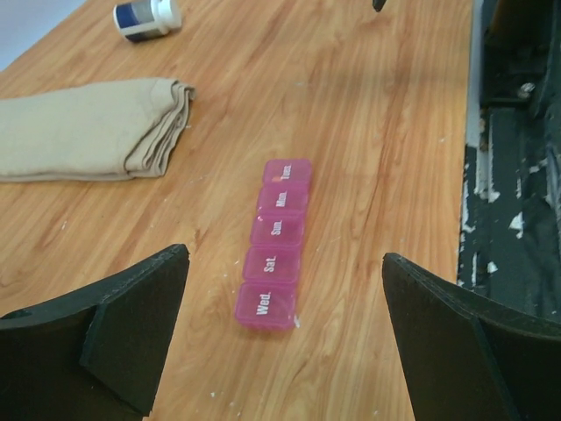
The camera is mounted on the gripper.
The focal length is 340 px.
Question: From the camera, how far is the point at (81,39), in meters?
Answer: 0.581 meters.

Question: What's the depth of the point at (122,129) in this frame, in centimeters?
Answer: 35.6 centimeters.

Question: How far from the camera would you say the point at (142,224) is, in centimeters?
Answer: 31.5 centimeters.

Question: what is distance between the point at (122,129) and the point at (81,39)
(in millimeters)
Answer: 358 millimeters.

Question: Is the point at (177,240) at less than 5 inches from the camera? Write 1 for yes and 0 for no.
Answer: 0

